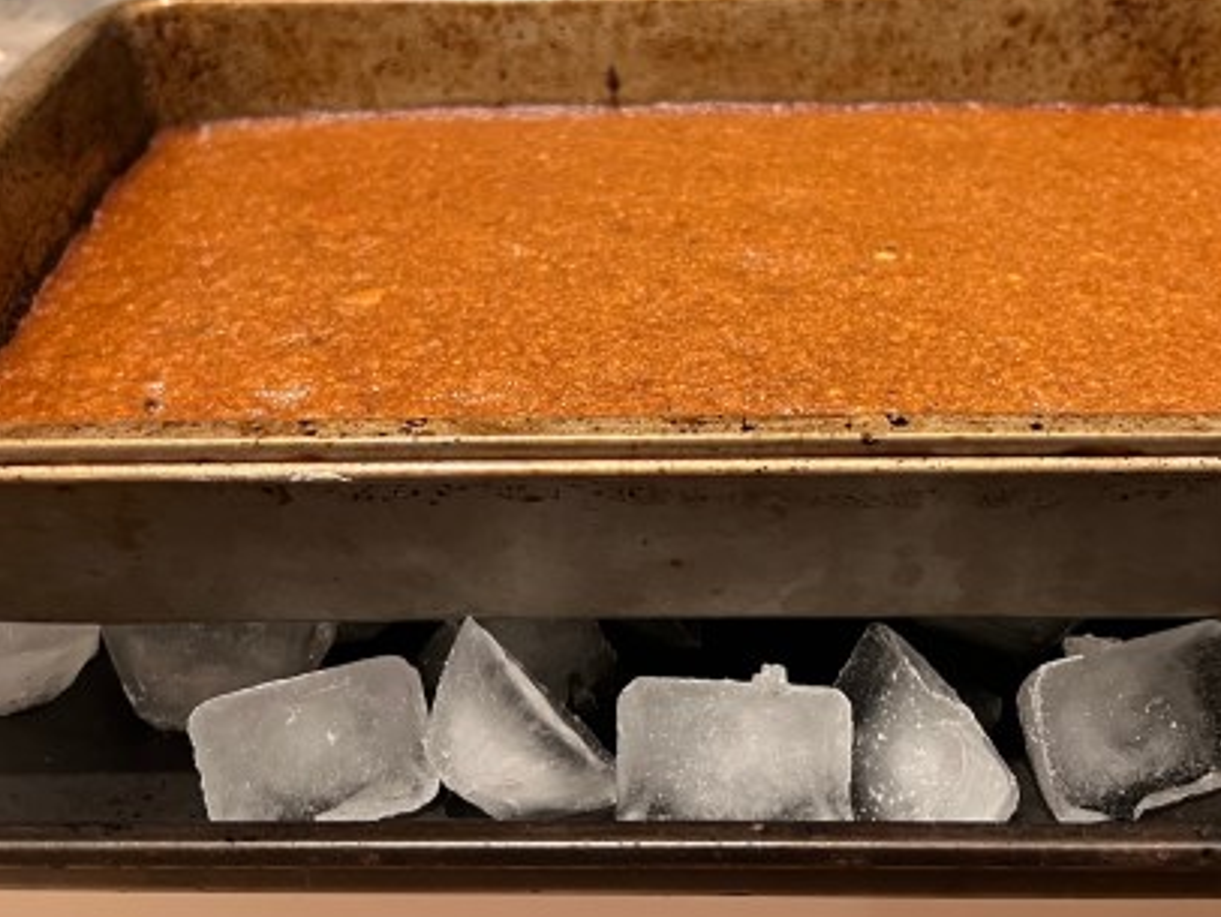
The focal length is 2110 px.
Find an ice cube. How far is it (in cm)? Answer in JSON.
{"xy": [317, 747], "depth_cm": 38.6}
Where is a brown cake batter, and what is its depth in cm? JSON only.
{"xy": [738, 275], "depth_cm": 44.8}
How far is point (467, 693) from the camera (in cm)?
38.7
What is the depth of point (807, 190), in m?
0.481
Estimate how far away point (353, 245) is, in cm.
46.5
